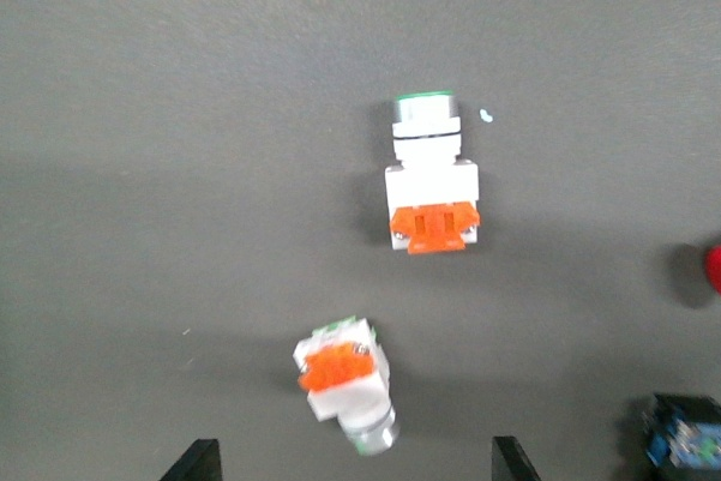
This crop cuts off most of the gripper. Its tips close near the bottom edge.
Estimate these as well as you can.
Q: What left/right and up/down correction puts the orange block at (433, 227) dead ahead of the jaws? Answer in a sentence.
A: Relative to where the gripper currently aims, the orange block at (433, 227) lies 3.0cm to the right and 8.7cm up.
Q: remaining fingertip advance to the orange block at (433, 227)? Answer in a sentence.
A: For the fingertips to be even with the orange block at (433, 227), the arm must advance 3.9cm.
